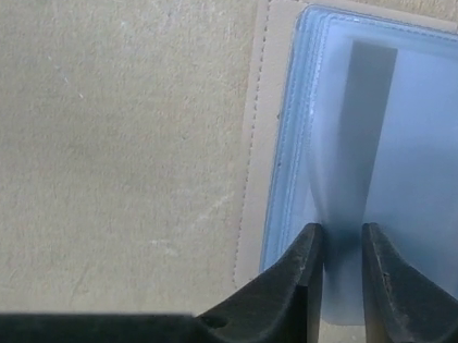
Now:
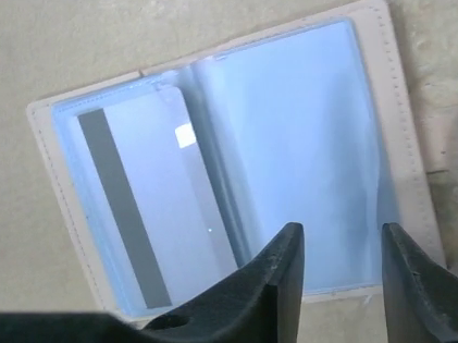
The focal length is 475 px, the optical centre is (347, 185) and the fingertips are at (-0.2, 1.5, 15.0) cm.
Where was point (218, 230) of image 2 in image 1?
out of view
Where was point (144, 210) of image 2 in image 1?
[376, 187]
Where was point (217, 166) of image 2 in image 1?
out of view
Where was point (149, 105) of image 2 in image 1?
out of view
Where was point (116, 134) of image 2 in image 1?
[397, 85]
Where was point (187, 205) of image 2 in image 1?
[446, 202]
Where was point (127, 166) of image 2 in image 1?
[388, 127]
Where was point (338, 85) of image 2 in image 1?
out of view
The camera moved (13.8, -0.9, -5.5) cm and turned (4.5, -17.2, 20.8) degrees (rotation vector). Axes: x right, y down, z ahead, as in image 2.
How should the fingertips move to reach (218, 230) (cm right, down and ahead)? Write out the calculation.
Same point in image 1: out of view, so can't triangulate
Depth ≈ 19.0 cm
Right of the camera = (x − centre x) × depth / focal length = (218 − 347) × 19.0 / 475 = -5.2 cm
Down from the camera = (y − centre y) × depth / focal length = (230 − 185) × 19.0 / 475 = 1.8 cm
From the fingertips = (right, down, depth) − fingertips = (-5.2, 1.8, 19.0) − (-0.2, 1.5, 15.0) = (-5.0, 0.3, 4.0) cm
Is that point where the fingertips would close? no
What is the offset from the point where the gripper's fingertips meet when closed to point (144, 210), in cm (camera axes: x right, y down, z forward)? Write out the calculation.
Same point in image 1: (376, 187)
Lens distortion: small
With the camera's turn undone = (376, 187) rotated by (-4.5, 17.2, -20.8) degrees = (529, 187)
Shift in x = 529 − 144 = 385 px
Pixels from centre = 529 − 347 = 182 px
Depth = (focal length × move right − pixels from centre × move ahead) / shift = (475 × 13.8 − 182 × (-5.5)) / 385 = (6555 − (-1001)) / 385 = 7556 / 385 = 19.6 cm
Right of the camera = (x − centre x) × depth / focal length = (144 − 347) × 19.6 / 475 = -8.4 cm
Down from the camera = (y − centre y) × depth / focal length = (210 − 185) × 19.6 / 475 = 1.0 cm
From the fingertips = (right, down, depth) − fingertips = (-8.4, 1.0, 19.6) − (-0.2, 1.5, 15.0) = (-8.2, -0.5, 4.6) cm
Is that point where the fingertips would close? no
